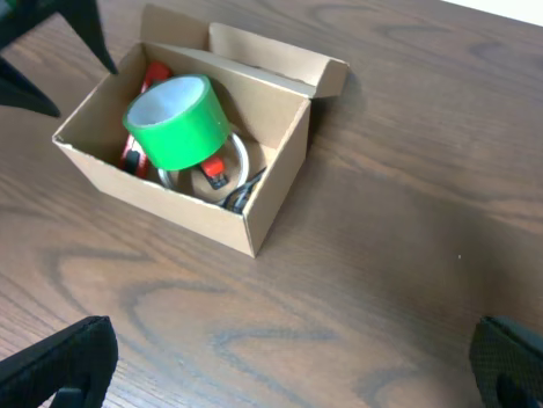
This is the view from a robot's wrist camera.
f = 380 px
(1) Would pulling the green roll to the right bring it closer to the centre of the photo?
Solution: yes
(2) If the gripper moved left, as seen from its wrist camera, would that carry it toward the green roll?
Solution: yes
